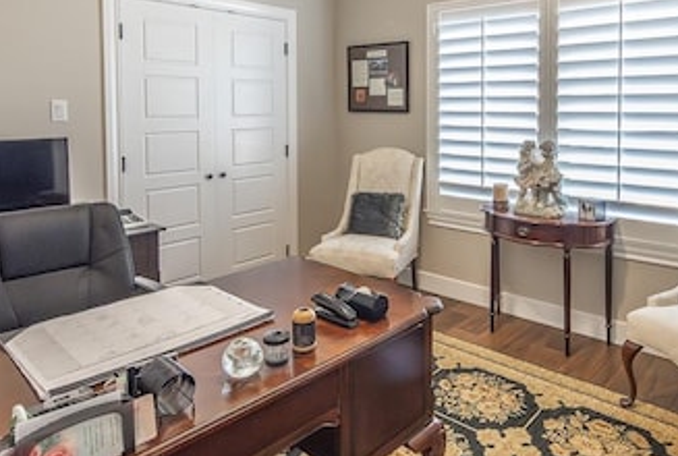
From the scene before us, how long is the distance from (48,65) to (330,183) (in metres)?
2.41

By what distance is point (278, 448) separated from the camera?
1.39 metres

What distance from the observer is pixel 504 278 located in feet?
13.0

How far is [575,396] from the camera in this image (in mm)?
2910

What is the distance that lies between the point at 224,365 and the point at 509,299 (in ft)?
9.73

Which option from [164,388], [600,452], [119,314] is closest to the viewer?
[164,388]

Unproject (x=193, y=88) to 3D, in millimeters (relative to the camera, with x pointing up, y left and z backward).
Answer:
(955, 985, -3824)

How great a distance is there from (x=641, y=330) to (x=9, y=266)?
254 centimetres

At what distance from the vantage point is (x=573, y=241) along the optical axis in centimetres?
322

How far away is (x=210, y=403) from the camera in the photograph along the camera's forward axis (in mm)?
1258

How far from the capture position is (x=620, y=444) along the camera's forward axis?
2526 mm

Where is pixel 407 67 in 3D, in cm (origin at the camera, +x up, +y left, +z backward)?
(122, -51, -428)

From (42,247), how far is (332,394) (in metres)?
1.08

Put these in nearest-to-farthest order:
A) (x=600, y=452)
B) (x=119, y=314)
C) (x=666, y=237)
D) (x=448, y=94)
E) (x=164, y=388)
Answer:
(x=164, y=388)
(x=119, y=314)
(x=600, y=452)
(x=666, y=237)
(x=448, y=94)

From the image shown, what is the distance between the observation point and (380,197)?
411 cm

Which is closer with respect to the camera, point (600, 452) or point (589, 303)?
point (600, 452)

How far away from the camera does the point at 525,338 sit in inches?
142

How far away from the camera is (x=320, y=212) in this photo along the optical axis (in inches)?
192

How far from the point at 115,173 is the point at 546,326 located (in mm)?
2865

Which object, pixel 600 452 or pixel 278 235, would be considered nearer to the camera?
pixel 600 452

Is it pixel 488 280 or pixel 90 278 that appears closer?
pixel 90 278

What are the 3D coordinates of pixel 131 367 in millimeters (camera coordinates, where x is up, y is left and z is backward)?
(-294, 445, -1261)

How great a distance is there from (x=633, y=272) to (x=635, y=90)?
3.43 ft
